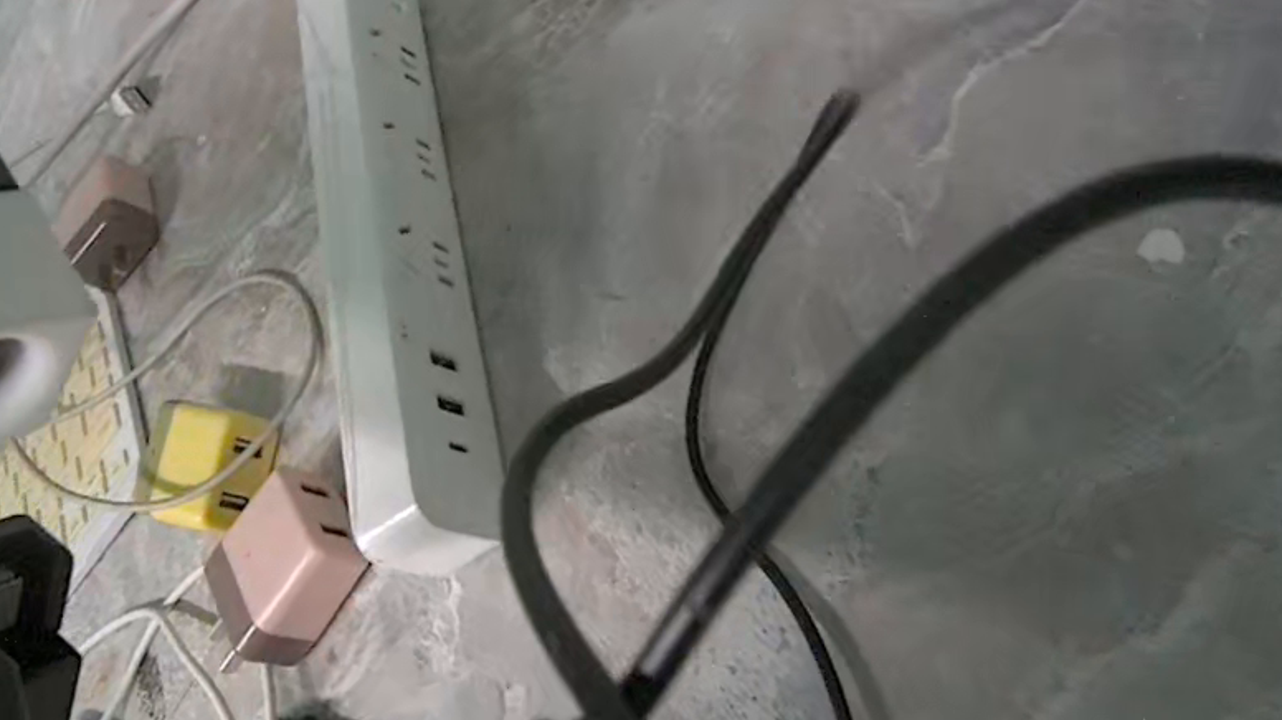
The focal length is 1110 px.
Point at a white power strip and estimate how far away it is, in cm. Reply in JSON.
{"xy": [420, 440], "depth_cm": 30.9}
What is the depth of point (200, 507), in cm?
39.0
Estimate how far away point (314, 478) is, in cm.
37.3
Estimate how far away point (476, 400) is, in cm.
33.8
